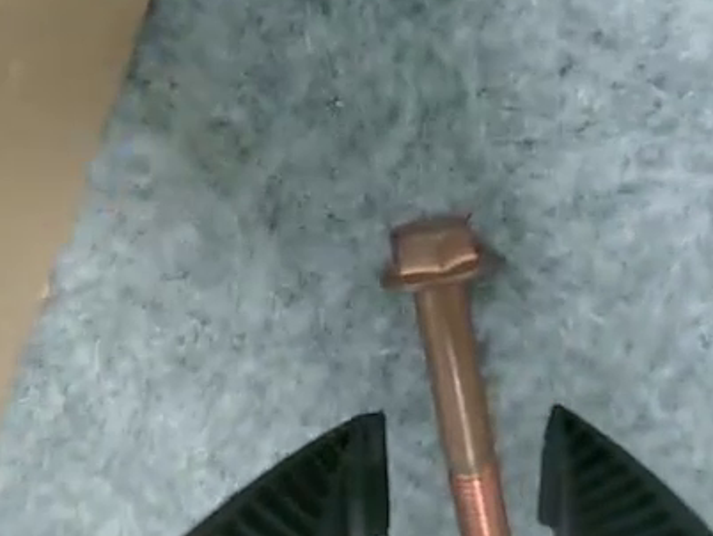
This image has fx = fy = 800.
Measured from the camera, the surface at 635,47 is 14.0 centimeters away.
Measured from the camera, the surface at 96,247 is 16.5 centimeters away.
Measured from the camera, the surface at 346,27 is 14.9 centimeters away.
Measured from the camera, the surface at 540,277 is 15.0 centimeters away.
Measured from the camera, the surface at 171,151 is 15.9 centimeters away.
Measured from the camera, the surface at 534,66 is 14.4 centimeters away.
